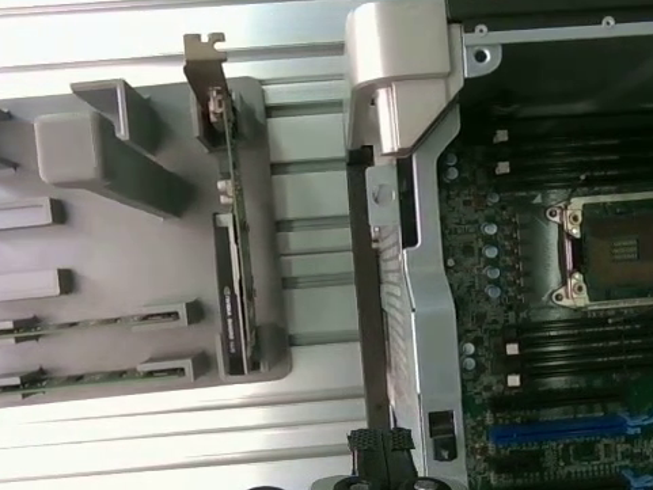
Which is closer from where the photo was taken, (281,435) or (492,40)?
(492,40)

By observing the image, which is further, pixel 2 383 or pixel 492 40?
pixel 2 383

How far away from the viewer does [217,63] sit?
259 millimetres

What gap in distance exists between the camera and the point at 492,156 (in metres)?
0.35

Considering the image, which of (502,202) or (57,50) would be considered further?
(57,50)

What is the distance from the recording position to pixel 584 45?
217 mm

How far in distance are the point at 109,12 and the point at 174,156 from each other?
4.43 inches

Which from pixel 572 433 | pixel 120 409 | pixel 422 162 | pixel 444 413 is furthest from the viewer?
pixel 120 409

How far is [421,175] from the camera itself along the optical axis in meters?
0.22

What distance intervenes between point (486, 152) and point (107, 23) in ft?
0.90

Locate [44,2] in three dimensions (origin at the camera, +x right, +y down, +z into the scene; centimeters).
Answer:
(-19.4, -16.6, 38.8)

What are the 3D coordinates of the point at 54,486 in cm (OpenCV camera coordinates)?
(-19.0, 16.9, 37.0)

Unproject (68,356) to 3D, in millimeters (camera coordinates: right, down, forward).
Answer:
(-173, 75, 364)

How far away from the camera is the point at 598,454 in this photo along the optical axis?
0.34 metres

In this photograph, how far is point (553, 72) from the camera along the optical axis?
26.0 centimetres

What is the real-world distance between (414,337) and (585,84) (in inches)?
7.53

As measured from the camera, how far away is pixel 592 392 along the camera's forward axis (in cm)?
34.2

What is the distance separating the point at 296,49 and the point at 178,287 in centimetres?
18.3

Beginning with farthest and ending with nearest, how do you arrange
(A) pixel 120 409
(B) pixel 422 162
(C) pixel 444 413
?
(A) pixel 120 409 > (B) pixel 422 162 > (C) pixel 444 413

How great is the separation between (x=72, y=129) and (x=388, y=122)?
0.433 ft

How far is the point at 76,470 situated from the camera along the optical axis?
0.37 metres

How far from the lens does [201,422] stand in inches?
14.53

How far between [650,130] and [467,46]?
0.21 metres
